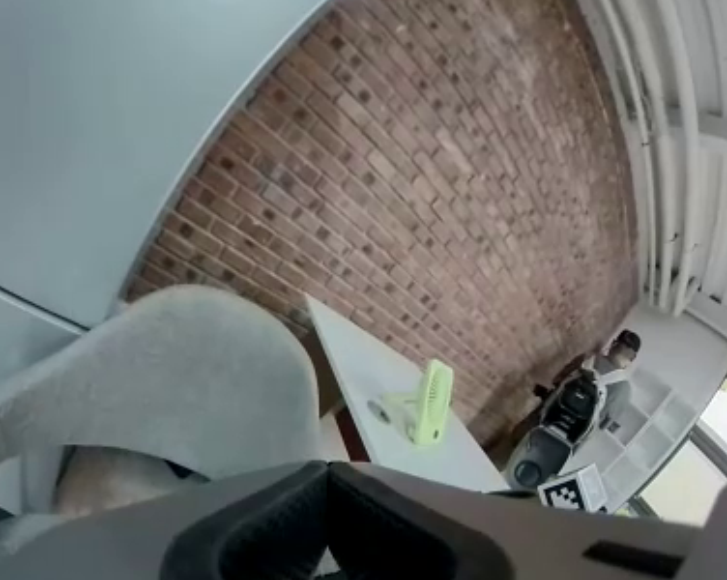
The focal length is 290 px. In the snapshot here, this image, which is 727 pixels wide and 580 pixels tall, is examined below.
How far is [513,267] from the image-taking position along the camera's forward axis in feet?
4.64

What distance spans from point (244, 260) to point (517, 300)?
1396 mm

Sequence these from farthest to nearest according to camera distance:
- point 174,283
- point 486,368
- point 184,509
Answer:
point 486,368 > point 174,283 > point 184,509

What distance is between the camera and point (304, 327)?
3.560 ft

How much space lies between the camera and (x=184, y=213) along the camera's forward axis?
75.2cm

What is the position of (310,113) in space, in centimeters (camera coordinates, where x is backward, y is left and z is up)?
(-78.1, 14.1, 51.6)

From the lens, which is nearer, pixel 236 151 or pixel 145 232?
pixel 145 232

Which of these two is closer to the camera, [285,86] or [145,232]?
[145,232]

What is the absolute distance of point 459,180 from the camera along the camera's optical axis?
1077 mm

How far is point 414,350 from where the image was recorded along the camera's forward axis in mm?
1385

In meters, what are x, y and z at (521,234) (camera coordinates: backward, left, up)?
(-1.338, -0.751, 0.269)

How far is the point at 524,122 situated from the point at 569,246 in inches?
32.11

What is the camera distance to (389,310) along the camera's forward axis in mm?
1213

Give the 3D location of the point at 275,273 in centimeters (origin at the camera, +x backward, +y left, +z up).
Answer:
(-95.0, 29.2, 5.8)

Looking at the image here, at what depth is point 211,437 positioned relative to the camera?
1.164 ft

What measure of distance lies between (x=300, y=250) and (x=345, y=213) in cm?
19.1

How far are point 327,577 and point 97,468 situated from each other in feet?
2.65

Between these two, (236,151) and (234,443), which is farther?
(236,151)

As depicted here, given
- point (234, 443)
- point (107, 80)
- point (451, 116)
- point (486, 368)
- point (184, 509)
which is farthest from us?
point (486, 368)

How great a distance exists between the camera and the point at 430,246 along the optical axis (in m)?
1.16

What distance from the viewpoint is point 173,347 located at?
1.012 ft

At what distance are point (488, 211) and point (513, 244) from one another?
0.859 ft

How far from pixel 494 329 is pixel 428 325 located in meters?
0.49
